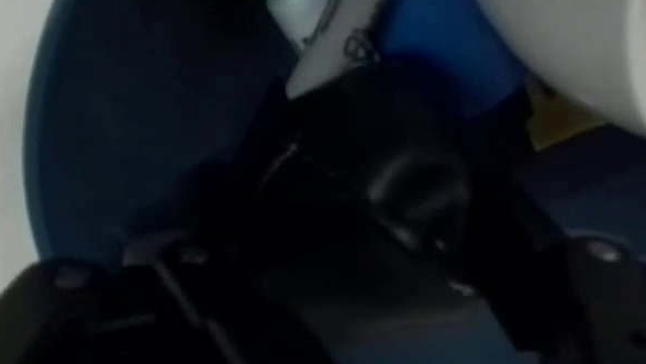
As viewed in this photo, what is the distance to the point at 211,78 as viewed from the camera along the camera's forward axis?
19.0 cm

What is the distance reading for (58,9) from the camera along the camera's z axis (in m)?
0.117

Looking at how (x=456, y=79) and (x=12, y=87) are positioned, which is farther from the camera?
(x=12, y=87)

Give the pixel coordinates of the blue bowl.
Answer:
[78, 68]

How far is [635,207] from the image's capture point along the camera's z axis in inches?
8.67

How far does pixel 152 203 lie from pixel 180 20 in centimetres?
4.2

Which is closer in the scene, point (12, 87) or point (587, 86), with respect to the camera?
point (587, 86)

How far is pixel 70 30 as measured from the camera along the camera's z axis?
125 millimetres

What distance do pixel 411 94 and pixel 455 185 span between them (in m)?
0.019

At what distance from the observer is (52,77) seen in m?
0.127

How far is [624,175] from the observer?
0.716 feet

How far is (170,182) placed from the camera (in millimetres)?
186

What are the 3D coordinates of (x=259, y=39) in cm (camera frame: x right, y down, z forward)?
(-1.5, -3.5, 19.5)

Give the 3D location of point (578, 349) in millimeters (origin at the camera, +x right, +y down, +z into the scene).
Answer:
(30, 20, 105)

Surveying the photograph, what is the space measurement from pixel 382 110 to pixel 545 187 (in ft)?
0.276

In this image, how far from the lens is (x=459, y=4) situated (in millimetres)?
162

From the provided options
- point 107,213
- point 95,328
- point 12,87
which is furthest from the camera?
point 12,87

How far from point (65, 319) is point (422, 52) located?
0.305 ft
